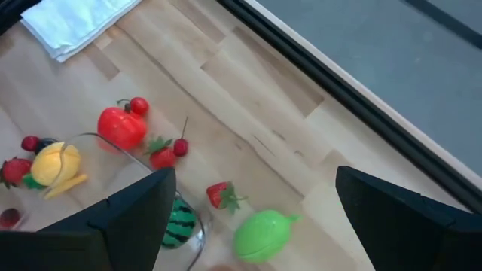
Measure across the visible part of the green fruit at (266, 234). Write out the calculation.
True size: about 4.7 cm
Edge pixels: (249, 217), (281, 249)
Size in the image = sqrt((281 - 249)^2 + (249 - 217)^2) = 45 px
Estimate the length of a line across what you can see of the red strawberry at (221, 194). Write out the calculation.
True size: about 4.3 cm
Edge pixels: (213, 185), (236, 209)
Size in the image = sqrt((236 - 213)^2 + (209 - 185)^2) = 33 px
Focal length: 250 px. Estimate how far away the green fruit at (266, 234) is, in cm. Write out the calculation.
Depth = focal length * true size / size in the image = 250 * 4.7 / 45 = 26.1 cm
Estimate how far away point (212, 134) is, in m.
0.34
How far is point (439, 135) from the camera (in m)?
1.13
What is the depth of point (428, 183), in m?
0.30
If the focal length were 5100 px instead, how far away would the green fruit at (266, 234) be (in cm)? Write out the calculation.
Depth = focal length * true size / size in the image = 5100 * 4.7 / 45 = 532.7 cm
